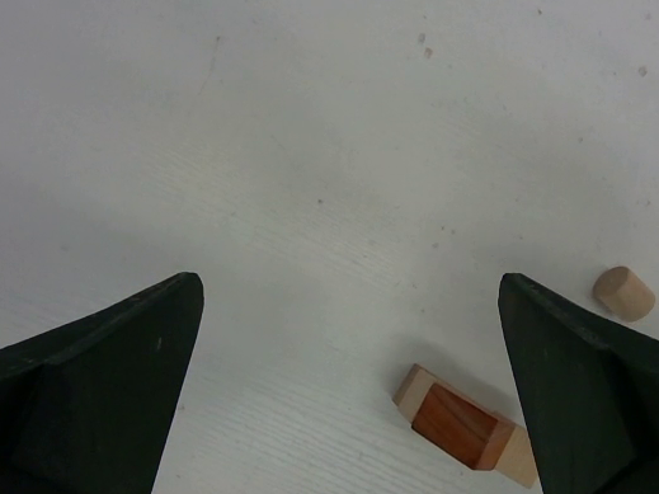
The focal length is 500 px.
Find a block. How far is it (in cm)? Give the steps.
Location: (479, 437)
Edges: (453, 457), (483, 407)
Apparent size = √((483 - 453)² + (457 - 407)²) = 58 px
Actual size ≈ 3.2 cm
Distance from the camera = focal length × actual size / apparent size = 500 × 3.2 / 58 = 27.6 cm
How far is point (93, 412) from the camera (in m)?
0.092
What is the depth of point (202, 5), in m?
0.322
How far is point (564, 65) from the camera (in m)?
0.380
